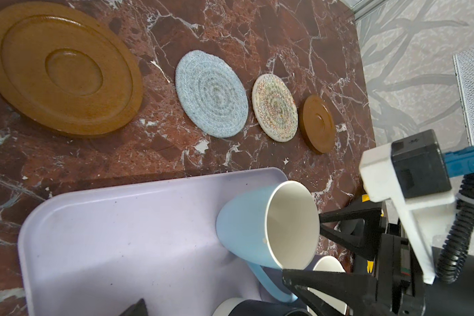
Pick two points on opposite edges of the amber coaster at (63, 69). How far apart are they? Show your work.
Physical span ≈ 10.5 cm
Edge pixels: (32, 118), (91, 18)
Apparent span = sqrt((91 - 32)^2 + (118 - 18)^2) = 116 px
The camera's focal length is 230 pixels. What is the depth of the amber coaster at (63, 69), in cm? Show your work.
Depth = focal length * physical span / apparent span = 230 * 10.5 / 116 = 20.8 cm
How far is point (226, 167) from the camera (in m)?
0.308
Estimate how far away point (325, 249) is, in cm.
43.4
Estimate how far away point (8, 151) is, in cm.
17.7
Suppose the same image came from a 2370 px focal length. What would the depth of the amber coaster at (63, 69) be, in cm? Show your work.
Depth = focal length * physical span / apparent span = 2370 * 10.5 / 116 = 214.5 cm
